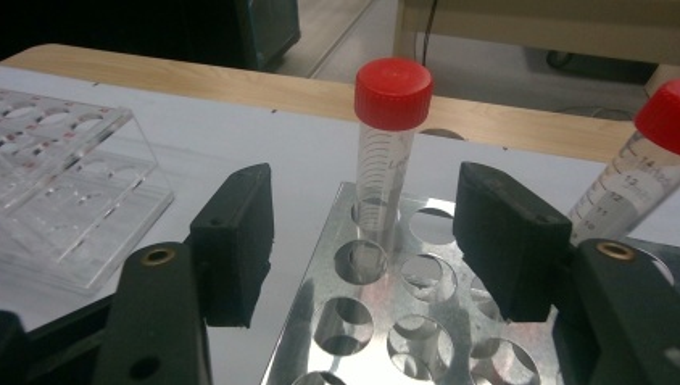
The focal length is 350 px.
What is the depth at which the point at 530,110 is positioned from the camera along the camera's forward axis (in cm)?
35.9

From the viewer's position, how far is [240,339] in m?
0.18

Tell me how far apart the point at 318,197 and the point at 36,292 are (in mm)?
172

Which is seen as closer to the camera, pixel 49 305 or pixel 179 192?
pixel 49 305

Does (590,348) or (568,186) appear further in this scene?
(568,186)

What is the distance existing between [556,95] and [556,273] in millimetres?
1933

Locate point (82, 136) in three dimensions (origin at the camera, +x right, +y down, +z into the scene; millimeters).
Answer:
(-132, -29, 179)

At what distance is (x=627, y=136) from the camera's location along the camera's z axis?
12.86 inches

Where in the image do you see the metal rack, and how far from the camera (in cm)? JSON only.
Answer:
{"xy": [385, 339], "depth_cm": 10.3}

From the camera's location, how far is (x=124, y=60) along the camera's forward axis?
1.461 feet

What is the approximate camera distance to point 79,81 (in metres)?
0.36

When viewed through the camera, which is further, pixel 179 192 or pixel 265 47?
pixel 265 47

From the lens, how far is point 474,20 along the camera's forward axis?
1.26 m

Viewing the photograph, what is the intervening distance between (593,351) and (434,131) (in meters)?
0.29

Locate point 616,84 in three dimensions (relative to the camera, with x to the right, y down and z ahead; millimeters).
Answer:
(1390, -544, 1750)

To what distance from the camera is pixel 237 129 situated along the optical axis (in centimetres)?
30.3

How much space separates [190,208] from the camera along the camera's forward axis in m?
0.24

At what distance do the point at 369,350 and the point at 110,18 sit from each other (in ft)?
4.55
